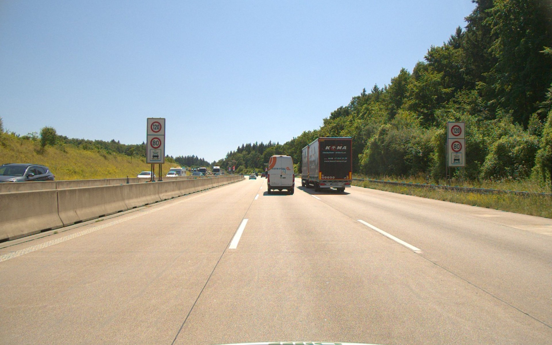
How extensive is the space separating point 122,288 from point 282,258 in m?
3.09

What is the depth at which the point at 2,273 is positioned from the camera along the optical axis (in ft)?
23.4

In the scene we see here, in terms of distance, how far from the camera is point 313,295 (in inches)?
231

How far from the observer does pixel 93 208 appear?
51.4 feet

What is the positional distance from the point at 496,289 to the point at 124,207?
15.4 meters

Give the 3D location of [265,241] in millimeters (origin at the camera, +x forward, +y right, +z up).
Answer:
(10553, -338, -1548)

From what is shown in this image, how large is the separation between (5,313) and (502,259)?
780cm

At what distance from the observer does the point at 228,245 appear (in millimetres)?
9842

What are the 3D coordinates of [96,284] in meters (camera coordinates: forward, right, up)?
(6.39, -2.54, -1.51)

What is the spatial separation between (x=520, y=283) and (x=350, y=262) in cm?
265

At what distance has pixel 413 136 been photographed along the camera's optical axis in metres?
49.0

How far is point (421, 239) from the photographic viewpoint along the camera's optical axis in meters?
10.9

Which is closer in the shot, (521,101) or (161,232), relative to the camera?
(161,232)

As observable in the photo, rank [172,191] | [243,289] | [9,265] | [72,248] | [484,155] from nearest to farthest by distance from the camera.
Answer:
1. [243,289]
2. [9,265]
3. [72,248]
4. [172,191]
5. [484,155]

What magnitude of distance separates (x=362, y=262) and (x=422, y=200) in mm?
18799

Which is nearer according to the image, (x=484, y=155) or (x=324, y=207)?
(x=324, y=207)

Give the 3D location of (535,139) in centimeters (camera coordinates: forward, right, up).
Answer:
(2881, 1585, 181)

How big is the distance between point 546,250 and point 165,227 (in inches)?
368

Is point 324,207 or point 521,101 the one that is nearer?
point 324,207

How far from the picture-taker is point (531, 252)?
922cm

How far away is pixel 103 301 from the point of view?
5505mm

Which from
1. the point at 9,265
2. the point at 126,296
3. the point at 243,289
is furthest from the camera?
the point at 9,265

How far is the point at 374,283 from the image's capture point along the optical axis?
651 centimetres
